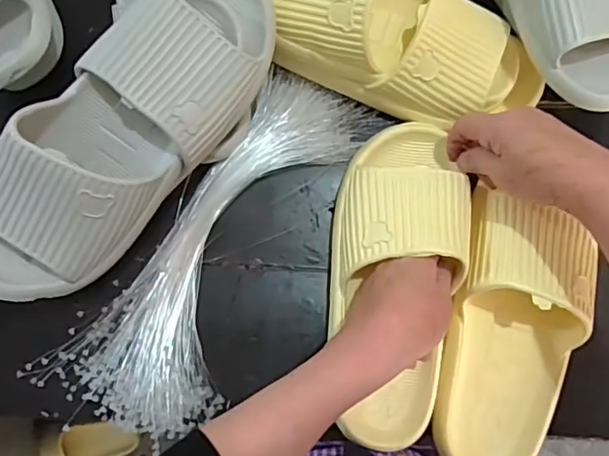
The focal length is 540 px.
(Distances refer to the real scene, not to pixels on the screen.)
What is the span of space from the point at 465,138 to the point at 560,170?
0.090 metres

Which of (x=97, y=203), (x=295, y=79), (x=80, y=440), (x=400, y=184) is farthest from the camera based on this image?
(x=80, y=440)

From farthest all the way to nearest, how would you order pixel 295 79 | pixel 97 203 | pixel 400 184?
pixel 295 79 > pixel 400 184 > pixel 97 203

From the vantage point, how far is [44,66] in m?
0.487

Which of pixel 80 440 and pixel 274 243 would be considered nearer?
pixel 274 243

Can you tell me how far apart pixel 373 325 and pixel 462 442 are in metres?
0.146

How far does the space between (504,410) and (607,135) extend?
0.265 m

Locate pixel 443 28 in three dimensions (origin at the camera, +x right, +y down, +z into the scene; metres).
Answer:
(0.113, -0.163, 0.443)

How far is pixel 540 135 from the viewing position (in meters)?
0.377

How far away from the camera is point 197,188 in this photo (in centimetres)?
47.0

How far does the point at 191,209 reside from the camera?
465 millimetres

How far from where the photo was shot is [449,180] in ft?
1.433

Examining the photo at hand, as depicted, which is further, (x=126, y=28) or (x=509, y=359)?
(x=509, y=359)

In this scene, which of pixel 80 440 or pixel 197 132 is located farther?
pixel 80 440

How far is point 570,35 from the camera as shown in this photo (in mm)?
408

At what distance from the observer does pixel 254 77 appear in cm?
42.3

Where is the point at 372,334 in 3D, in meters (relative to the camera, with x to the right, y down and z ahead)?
(0.045, 0.070, 0.362)

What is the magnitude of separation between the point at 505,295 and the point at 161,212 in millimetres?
300

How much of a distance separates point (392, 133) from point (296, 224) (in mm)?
115

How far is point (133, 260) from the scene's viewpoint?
461 mm

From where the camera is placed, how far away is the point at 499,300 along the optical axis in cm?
45.9

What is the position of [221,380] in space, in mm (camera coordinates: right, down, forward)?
(-69, 126, 451)

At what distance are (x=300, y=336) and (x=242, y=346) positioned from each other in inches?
1.96
